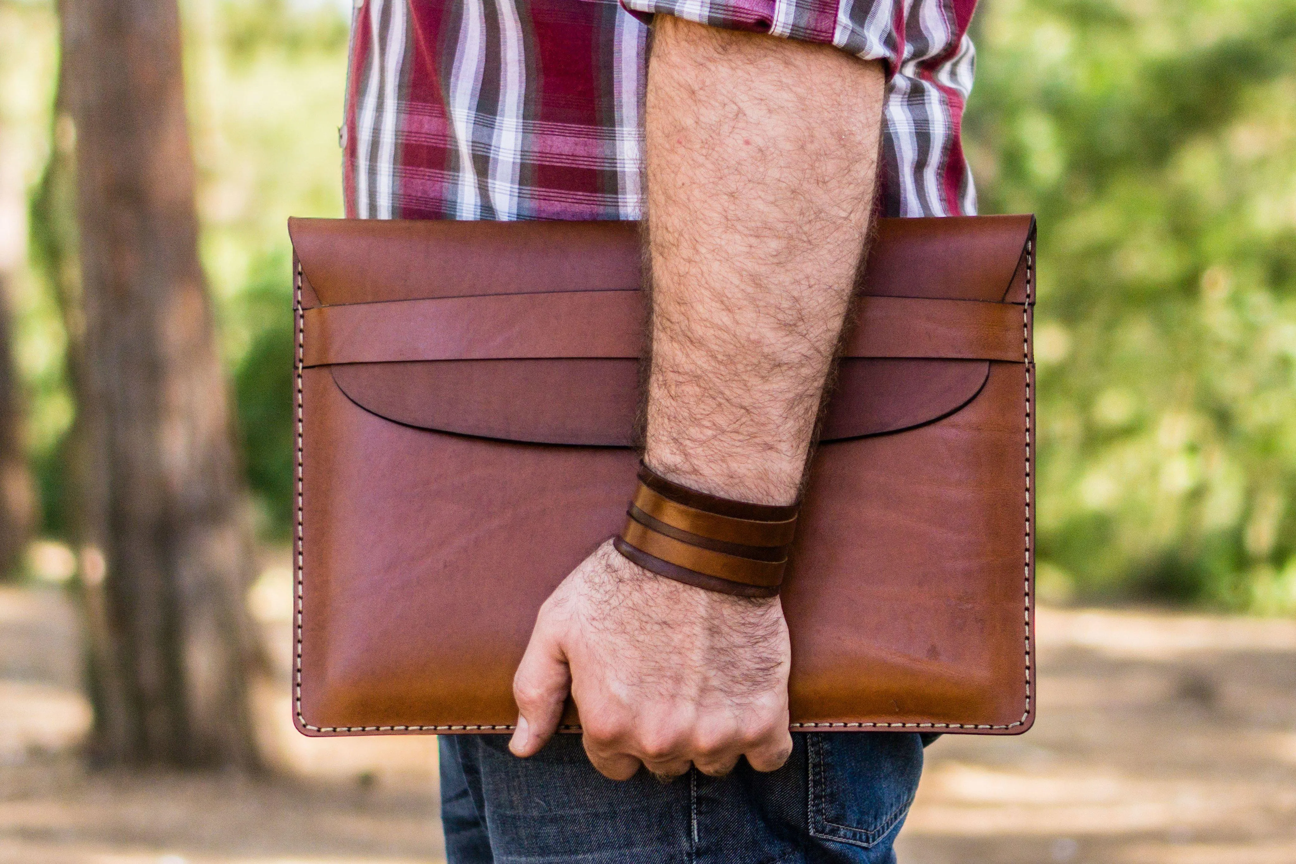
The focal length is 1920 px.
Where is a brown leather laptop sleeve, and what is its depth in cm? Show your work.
Pixel: (548, 470)
Opposite edges: (300, 455), (1031, 491)
Apparent size = sqrt((1031 - 300)**2 + (491 - 455)**2) = 732 px
Physical size ~ 34.3 cm
Depth = focal length * physical size / apparent size = 1920 * 34.3 / 732 = 90.0 cm
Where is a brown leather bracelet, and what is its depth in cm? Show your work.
Pixel: (707, 538)
Opposite edges: (627, 517), (787, 558)
Apparent size = sqrt((787 - 627)**2 + (558 - 517)**2) = 165 px
Physical size ~ 7.2 cm
Depth = focal length * physical size / apparent size = 1920 * 7.2 / 165 = 83.8 cm
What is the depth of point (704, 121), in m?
0.832
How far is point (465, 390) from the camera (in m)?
0.905
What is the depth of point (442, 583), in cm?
89.0
